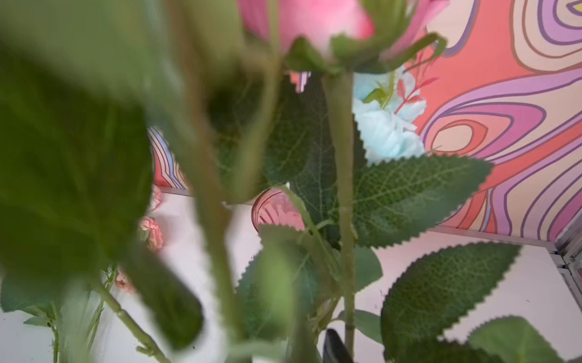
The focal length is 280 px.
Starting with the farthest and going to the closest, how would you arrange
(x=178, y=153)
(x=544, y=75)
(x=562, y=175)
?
1. (x=562, y=175)
2. (x=544, y=75)
3. (x=178, y=153)

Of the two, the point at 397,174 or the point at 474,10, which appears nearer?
the point at 397,174

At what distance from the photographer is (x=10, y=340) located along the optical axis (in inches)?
16.94

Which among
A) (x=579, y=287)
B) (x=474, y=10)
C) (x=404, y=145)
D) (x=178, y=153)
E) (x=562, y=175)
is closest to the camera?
(x=178, y=153)

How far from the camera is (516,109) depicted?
451mm

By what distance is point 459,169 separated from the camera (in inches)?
3.26

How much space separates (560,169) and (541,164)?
0.032 m

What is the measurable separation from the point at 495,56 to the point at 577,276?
0.434m

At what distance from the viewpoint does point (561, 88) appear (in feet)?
1.385

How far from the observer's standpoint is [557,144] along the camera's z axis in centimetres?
46.7

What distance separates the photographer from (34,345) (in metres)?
0.424

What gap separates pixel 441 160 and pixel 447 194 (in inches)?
0.40

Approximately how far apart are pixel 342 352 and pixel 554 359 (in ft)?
0.247

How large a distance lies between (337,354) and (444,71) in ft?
1.559

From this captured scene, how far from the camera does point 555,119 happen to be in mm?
447

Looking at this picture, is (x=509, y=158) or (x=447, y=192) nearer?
(x=447, y=192)

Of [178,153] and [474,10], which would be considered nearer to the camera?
[178,153]

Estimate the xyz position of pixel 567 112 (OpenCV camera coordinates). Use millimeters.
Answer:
(419, -97, 437)

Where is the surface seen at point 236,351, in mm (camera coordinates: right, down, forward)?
(-16, 47, 81)

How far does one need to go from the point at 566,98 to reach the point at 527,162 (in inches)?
4.24

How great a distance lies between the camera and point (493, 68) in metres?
0.427

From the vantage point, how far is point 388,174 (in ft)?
0.287

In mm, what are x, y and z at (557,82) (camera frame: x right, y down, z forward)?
(386, -134, 419)
